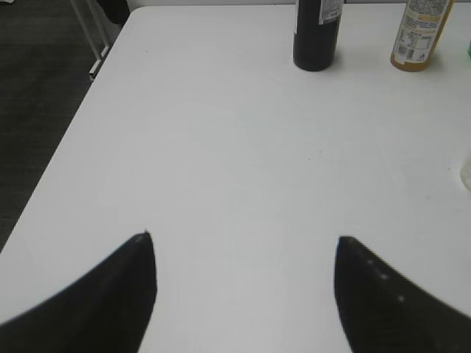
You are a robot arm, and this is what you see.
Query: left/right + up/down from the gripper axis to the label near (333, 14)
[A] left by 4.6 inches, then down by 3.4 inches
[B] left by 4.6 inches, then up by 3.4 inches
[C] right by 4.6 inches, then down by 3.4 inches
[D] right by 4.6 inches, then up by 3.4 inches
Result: D
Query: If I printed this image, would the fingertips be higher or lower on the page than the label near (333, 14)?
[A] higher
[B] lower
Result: B
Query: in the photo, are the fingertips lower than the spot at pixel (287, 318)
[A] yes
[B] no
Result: B
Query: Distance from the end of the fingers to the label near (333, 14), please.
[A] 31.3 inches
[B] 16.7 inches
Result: B
